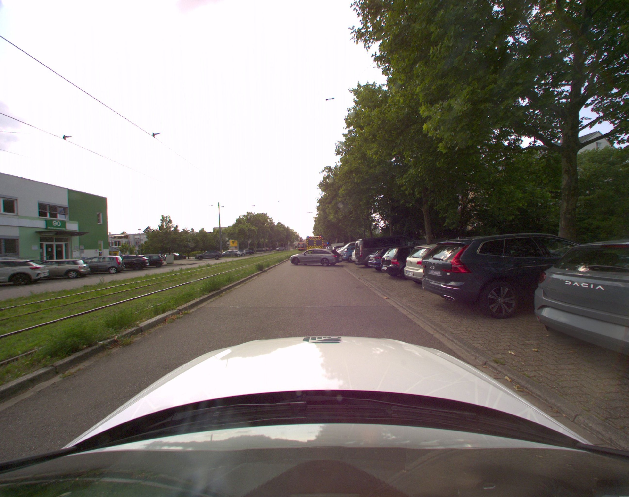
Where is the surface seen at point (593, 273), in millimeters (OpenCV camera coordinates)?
(3120, 298, 2677)

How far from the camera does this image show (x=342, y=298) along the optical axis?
7.02m

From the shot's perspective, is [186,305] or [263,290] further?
[263,290]

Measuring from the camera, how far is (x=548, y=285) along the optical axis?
3229mm

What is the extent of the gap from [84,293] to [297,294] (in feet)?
27.2

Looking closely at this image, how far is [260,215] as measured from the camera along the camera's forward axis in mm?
75812

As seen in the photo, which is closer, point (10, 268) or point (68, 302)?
point (68, 302)

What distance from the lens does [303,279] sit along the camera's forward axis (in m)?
11.3

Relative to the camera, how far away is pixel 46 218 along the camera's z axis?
25.8m

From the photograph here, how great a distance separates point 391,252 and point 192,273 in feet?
39.9

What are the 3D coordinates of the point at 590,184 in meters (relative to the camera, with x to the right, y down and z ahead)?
(27.74, -6.28, 24.02)

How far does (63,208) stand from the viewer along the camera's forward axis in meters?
27.7

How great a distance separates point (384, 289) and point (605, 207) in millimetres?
15644

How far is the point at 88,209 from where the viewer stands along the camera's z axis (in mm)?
30475

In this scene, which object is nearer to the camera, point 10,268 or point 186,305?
point 186,305

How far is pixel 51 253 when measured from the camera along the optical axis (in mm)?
29230

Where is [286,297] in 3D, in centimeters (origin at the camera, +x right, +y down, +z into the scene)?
(-99, 154, 726)

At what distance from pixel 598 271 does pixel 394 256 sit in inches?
295

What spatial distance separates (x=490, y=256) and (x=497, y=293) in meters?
0.73

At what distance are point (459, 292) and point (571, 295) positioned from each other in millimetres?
1956

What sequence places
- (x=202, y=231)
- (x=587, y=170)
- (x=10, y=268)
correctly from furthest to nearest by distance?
(x=202, y=231)
(x=587, y=170)
(x=10, y=268)

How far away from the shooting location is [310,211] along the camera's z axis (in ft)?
158

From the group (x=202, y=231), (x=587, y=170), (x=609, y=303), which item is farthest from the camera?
(x=202, y=231)
